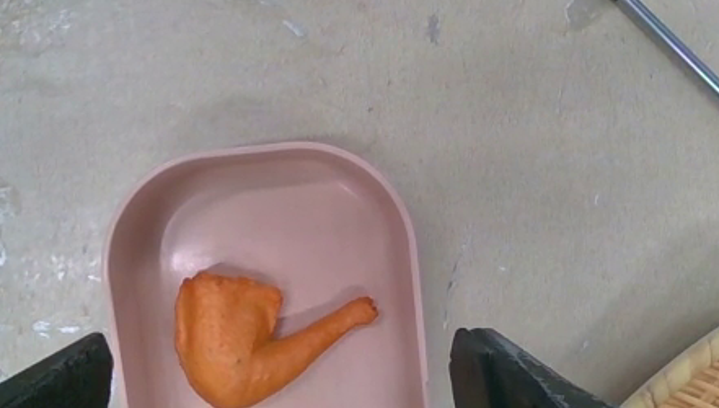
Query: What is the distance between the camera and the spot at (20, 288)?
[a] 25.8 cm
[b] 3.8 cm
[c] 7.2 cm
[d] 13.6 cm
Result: a
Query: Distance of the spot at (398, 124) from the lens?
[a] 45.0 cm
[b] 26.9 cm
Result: b
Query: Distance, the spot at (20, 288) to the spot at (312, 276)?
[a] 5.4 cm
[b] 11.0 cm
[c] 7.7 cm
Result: b
